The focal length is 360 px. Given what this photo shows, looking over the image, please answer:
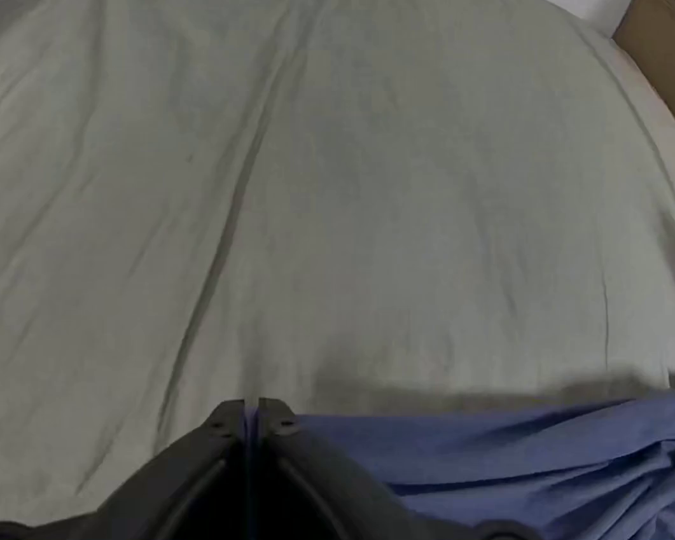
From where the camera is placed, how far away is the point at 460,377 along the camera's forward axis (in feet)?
0.557

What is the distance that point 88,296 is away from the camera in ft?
0.474

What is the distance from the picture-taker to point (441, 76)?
0.294m

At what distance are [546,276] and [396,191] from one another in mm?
111

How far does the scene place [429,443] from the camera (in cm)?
15.6

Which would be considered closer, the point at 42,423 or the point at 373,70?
the point at 42,423

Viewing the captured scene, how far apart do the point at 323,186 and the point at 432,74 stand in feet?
0.602

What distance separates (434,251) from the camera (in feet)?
0.654

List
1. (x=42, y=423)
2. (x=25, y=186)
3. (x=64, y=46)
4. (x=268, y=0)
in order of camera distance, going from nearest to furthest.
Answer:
(x=42, y=423) → (x=25, y=186) → (x=64, y=46) → (x=268, y=0)

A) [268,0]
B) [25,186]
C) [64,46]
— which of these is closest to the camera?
[25,186]

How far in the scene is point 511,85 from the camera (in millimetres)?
323

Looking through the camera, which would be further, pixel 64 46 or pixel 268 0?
pixel 268 0

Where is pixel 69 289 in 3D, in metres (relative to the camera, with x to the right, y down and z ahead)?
(-0.129, 0.011, 0.143)

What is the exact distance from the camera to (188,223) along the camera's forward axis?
17.4cm

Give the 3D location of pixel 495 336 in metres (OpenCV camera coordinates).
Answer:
(0.086, 0.035, 0.184)

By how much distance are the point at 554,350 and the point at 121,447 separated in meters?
0.227

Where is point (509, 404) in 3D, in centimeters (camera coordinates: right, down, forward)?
(9.2, 6.8, 17.0)

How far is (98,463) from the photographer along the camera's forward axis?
0.376 ft

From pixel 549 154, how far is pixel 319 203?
0.222m

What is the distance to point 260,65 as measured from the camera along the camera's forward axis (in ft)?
0.819

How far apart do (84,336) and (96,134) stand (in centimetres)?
13.9

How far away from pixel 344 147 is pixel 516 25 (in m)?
0.475

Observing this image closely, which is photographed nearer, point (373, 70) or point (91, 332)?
point (91, 332)
